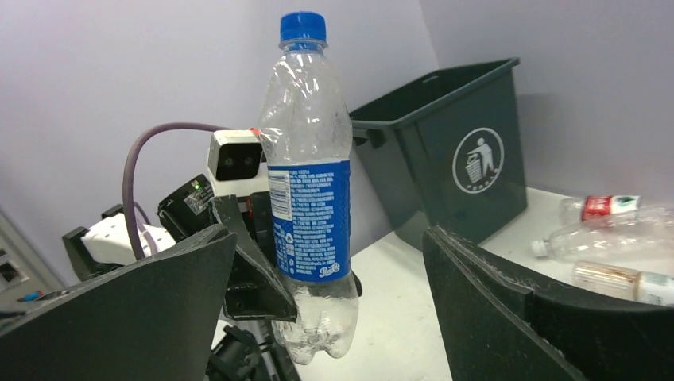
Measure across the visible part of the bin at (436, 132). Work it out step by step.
Real span ≈ 32.7 cm
Edges: (366, 170), (520, 146)
Span in pixels = √((520 − 366)² + (170 − 146)²) = 156 px
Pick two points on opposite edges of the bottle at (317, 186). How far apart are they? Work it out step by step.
Real span ≈ 5.0 cm
Edges: (270, 190), (348, 184)
Span in pixels = √((348 − 270)² + (190 − 184)²) = 78 px
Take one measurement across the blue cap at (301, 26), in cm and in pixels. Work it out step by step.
Real span ≈ 3.6 cm
Edges: (280, 26), (325, 26)
Span in pixels = 325 − 280 = 45 px
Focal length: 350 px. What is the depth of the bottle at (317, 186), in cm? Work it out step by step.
Depth = focal length × real span ÷ span in pixels = 350 × 5.0 ÷ 78 = 22.4 cm
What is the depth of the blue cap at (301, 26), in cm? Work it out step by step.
Depth = focal length × real span ÷ span in pixels = 350 × 3.6 ÷ 45 = 28.0 cm
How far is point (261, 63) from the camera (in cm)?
75.9
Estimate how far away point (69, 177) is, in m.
0.664
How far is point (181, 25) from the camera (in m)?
0.686
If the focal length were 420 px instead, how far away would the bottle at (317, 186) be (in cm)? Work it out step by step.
Depth = focal length × real span ÷ span in pixels = 420 × 5.0 ÷ 78 = 26.9 cm
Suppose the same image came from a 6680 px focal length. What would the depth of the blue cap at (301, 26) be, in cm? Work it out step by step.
Depth = focal length × real span ÷ span in pixels = 6680 × 3.6 ÷ 45 = 534.4 cm
